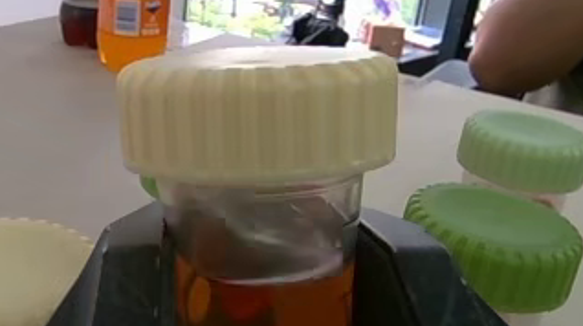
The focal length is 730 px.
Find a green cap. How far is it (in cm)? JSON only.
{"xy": [516, 251], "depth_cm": 14.0}
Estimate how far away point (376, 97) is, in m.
0.073
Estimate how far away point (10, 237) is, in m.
0.127
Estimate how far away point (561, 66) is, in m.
0.805
